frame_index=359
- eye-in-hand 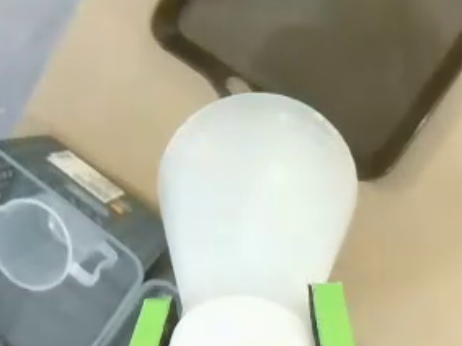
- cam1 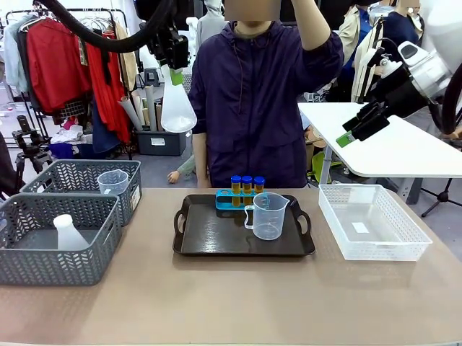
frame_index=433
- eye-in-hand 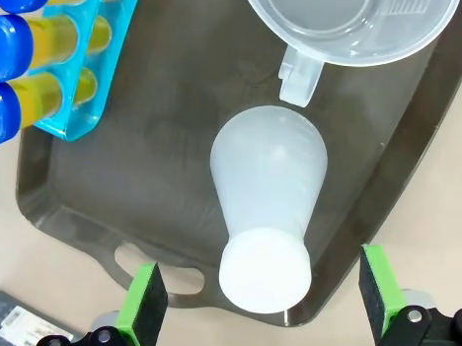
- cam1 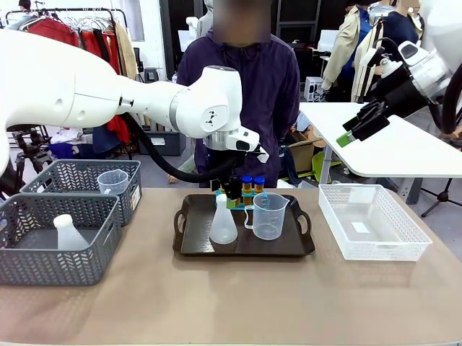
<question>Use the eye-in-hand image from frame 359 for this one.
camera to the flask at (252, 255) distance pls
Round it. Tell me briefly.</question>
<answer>Looks like 16 cm.</answer>
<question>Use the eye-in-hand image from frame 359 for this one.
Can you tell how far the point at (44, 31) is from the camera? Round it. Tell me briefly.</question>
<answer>Close to 164 cm.</answer>
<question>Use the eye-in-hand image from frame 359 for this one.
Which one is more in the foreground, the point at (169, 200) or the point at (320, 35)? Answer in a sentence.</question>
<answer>That would be the point at (169, 200).</answer>
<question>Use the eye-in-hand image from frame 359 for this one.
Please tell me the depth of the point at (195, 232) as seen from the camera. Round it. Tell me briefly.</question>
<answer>About 18 cm.</answer>
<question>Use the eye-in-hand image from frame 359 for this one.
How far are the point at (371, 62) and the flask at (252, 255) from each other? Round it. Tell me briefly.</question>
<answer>Around 46 cm.</answer>
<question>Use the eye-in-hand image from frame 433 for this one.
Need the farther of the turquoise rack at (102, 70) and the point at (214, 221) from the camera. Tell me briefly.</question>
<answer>The point at (214, 221).</answer>
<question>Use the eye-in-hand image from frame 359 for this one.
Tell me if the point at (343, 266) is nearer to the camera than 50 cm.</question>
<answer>Nope.</answer>
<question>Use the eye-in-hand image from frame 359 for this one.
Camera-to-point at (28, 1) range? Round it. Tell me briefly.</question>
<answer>Close to 163 cm.</answer>
